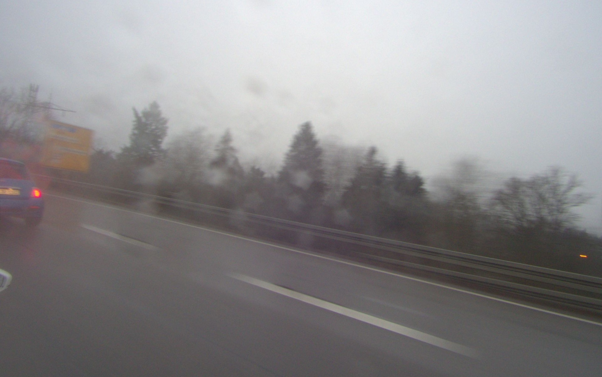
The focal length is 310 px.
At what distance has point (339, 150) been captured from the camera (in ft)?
83.5

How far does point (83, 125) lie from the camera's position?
2374cm

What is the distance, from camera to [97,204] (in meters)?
24.6

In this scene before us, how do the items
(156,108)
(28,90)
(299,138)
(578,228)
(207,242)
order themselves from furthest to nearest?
(156,108) → (299,138) → (28,90) → (578,228) → (207,242)

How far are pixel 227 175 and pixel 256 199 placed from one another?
3.85m

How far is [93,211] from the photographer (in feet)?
80.4

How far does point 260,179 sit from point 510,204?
2230cm

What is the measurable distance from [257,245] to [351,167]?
16.1m

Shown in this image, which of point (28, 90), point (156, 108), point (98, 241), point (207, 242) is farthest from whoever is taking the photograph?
point (156, 108)

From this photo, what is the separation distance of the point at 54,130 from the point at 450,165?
28.6m

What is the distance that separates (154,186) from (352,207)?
14.1 meters

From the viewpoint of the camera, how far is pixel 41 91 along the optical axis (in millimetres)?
21651

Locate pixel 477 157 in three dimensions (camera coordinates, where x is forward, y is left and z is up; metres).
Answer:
(21.79, -12.35, 2.66)

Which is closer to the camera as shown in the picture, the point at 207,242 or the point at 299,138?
the point at 207,242

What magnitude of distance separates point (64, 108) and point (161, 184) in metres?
10.9

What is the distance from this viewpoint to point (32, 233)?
6.33 m

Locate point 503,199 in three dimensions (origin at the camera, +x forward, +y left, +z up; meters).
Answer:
(19.59, -12.73, -0.16)

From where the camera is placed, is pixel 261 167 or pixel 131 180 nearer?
pixel 131 180

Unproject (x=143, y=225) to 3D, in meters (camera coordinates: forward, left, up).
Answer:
(9.94, 5.11, -0.87)

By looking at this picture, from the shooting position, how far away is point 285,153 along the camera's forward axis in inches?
2245

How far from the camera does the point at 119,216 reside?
83.6 ft

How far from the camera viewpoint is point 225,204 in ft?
79.2

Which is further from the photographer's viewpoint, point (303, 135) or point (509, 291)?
point (303, 135)
